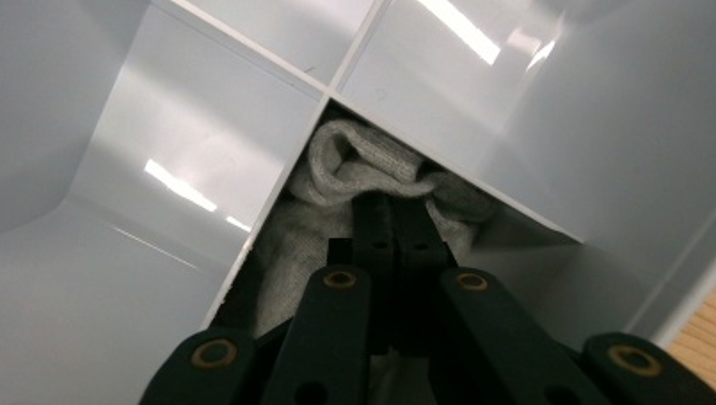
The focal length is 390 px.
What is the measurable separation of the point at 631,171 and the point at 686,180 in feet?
0.039

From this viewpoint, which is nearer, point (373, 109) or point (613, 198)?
point (613, 198)

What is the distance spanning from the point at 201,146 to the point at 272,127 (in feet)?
0.078

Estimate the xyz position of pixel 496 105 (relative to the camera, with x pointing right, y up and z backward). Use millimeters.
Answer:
(45, 31, -125)

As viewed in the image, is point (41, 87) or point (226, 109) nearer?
point (41, 87)

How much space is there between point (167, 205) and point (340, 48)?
0.247 ft

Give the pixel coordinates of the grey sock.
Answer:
(349,171)

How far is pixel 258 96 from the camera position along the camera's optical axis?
12.1cm

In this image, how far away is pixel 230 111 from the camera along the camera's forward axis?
121mm

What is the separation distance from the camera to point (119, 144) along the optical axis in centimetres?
12.1

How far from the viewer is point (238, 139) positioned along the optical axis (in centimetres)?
12.3

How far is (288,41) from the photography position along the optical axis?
0.117m

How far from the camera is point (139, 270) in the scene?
11.7cm

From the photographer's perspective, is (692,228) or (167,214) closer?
(692,228)

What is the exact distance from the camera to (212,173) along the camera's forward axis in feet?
0.409

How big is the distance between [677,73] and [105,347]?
5.49 inches

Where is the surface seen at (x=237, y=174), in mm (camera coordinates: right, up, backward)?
(-39, 9, -125)

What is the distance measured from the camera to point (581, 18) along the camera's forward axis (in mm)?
118
